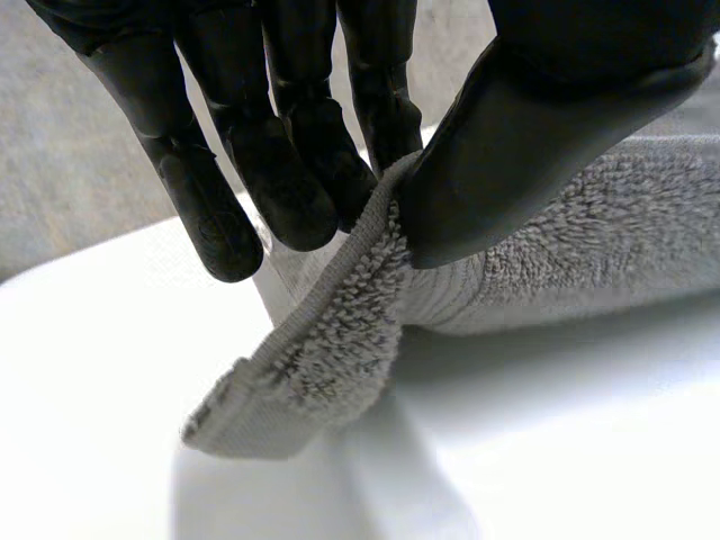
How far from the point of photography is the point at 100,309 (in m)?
0.405

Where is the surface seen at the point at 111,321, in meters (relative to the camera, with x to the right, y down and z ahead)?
(-0.219, 0.042, 0.385)

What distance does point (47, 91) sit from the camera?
1.632ft

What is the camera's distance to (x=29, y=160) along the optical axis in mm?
514

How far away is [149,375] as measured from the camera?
319mm

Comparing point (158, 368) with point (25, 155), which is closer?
point (158, 368)

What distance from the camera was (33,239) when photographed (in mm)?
545

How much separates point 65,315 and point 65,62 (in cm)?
29.5

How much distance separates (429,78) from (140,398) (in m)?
0.581

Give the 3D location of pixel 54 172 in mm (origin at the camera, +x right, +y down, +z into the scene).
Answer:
(-370, -122, 528)

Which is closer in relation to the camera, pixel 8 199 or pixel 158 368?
pixel 158 368

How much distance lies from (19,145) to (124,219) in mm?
134

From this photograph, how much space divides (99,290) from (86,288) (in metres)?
0.026

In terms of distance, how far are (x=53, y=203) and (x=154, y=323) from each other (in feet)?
0.979

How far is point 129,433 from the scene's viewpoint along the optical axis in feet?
0.924

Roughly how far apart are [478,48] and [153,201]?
52.8 centimetres

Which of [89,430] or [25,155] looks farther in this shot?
[25,155]

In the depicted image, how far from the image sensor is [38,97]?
49.6 cm

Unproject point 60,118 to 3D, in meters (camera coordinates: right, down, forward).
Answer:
(-0.351, -0.181, 0.511)

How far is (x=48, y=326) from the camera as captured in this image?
40.1 cm

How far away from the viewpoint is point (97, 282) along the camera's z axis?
459mm
